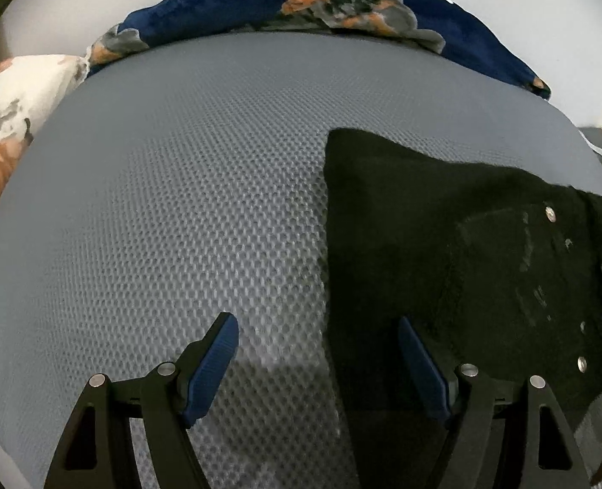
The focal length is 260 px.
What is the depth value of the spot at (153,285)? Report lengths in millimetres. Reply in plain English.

The depth of the spot at (153,285) is 138 mm.

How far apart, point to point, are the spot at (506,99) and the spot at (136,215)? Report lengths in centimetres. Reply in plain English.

The distance from the spot at (506,99) to the spot at (136,215) is 54 cm.

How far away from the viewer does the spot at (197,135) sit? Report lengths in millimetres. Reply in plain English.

From the viewpoint of this photo, the spot at (197,135) is 196 mm away.

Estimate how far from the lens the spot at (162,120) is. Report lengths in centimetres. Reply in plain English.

The distance between the lens and the spot at (162,120) is 21 cm.

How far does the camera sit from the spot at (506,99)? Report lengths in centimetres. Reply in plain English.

The spot at (506,99) lies at roughly 29 cm from the camera.

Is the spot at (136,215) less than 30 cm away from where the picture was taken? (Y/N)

Y

